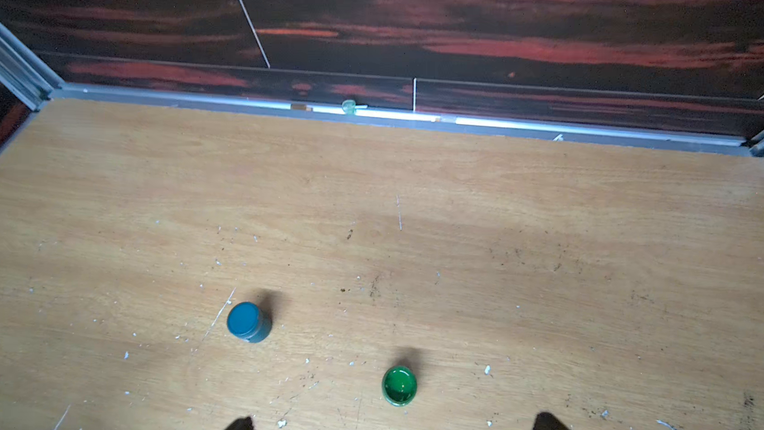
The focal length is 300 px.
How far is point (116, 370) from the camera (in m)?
0.32
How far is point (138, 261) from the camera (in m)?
0.38
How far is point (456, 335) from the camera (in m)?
0.33
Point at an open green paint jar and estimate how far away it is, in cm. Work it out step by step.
Pixel: (399, 386)
Edge pixels: (382, 386), (417, 386)
Size in pixels = 417 - 382 = 35 px
True size: about 3.3 cm
Depth = focal length * true size / size in pixels = 300 * 3.3 / 35 = 28.3 cm
